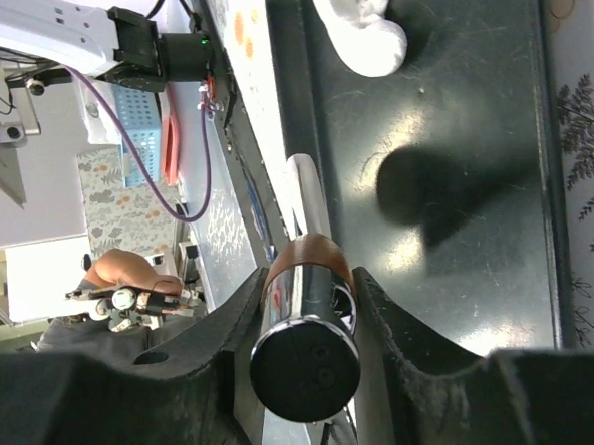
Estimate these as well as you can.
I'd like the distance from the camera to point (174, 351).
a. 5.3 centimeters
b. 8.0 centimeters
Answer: b
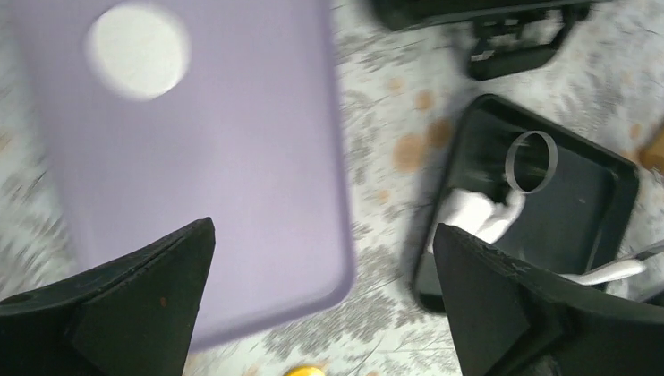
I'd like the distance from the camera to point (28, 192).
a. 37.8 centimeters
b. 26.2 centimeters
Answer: b
